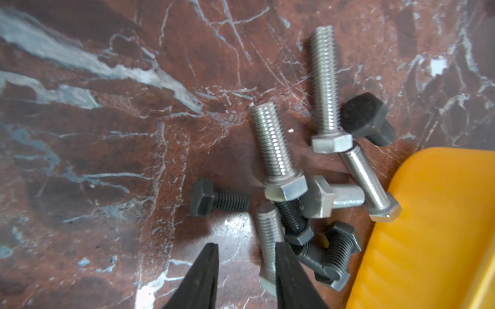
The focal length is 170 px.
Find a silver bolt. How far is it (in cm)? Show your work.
Pixel: (286, 186)
Edges: (270, 102), (287, 200)
Apparent span = √((287 - 270)² + (200 - 102)²) = 99 px
Real span ≈ 4.9 cm
Depth = focal length × real span / apparent span = 170 × 4.9 / 99 = 8.4 cm
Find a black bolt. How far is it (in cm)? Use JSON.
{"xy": [363, 112], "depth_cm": 10.6}
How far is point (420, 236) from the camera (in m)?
0.12
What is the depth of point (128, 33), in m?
0.08
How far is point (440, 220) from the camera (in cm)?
11.0
